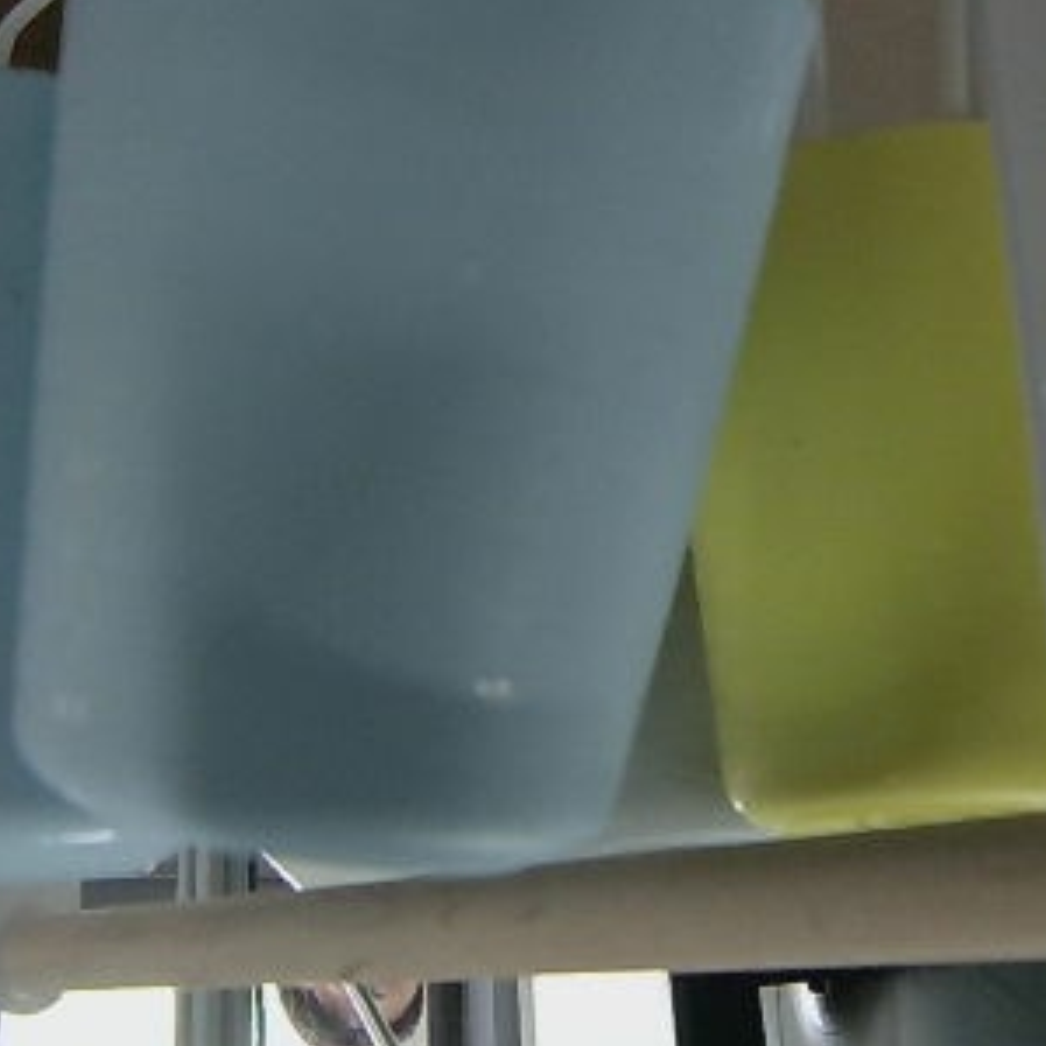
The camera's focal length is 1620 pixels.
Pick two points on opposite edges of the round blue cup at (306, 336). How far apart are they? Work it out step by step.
Real span ~ 6.3 cm
Edge pixels: (46, 299), (721, 395)
Span in the image = sqrt((721 - 46)**2 + (395 - 299)**2) = 682 px
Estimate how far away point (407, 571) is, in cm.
13.2
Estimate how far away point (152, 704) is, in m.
0.13
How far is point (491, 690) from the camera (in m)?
0.14
